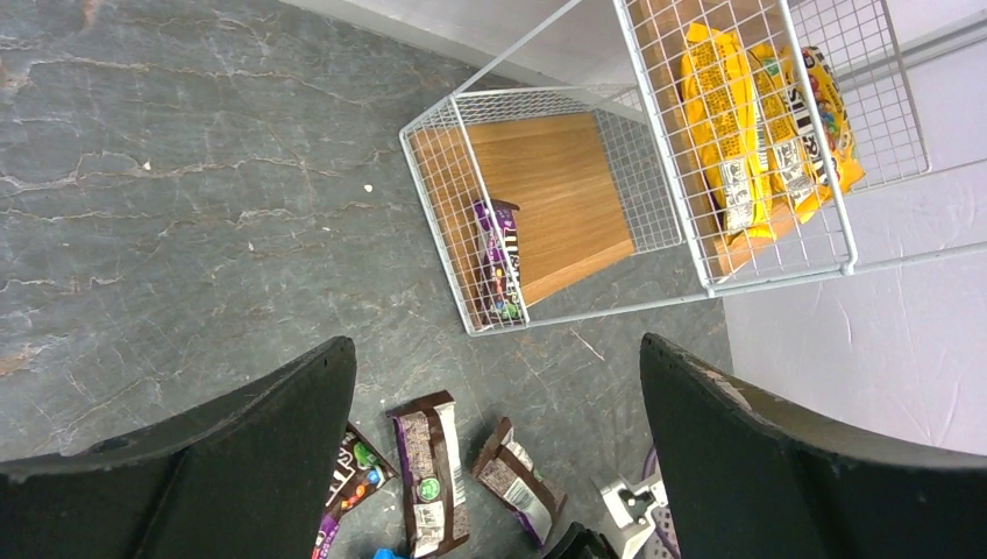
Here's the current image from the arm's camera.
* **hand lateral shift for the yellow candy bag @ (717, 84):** Right 12.6 centimetres.
